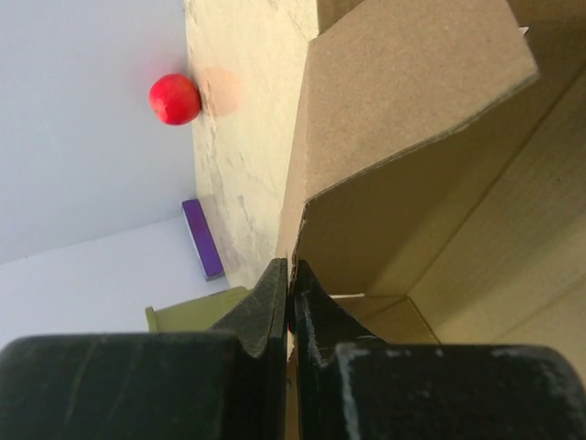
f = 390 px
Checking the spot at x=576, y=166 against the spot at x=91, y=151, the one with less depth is the spot at x=576, y=166.
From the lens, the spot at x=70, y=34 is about 514 mm away.
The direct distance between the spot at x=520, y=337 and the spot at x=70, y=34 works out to 603 mm.
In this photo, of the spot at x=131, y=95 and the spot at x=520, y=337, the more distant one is the spot at x=131, y=95.
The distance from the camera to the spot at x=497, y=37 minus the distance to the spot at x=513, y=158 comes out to -85 mm.
